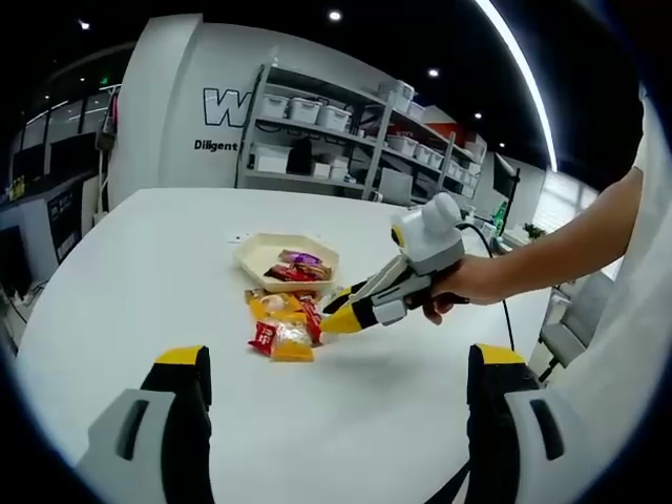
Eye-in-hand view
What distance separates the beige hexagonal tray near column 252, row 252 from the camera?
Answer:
About 17.8 inches.
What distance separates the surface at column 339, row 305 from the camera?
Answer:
About 11.4 inches.
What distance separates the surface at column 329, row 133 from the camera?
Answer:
About 86.6 inches.
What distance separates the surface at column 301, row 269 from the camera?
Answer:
About 16.6 inches.
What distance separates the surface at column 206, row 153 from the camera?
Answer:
About 80.7 inches.
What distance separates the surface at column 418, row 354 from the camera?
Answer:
About 11.9 inches.
